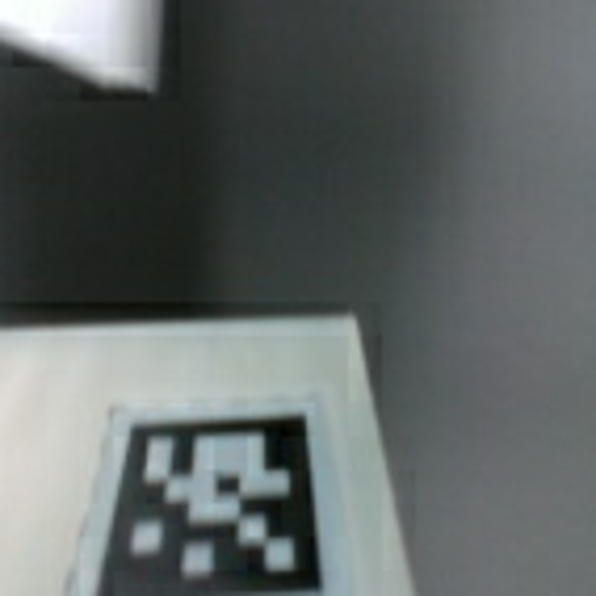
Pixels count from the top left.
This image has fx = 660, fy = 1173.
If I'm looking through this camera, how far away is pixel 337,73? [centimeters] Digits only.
12.9
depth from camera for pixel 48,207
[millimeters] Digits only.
129
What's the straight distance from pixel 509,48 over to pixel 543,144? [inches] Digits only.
0.5
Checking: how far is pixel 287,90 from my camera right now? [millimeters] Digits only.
129
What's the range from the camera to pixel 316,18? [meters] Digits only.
0.127
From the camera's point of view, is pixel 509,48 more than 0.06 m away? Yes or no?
yes
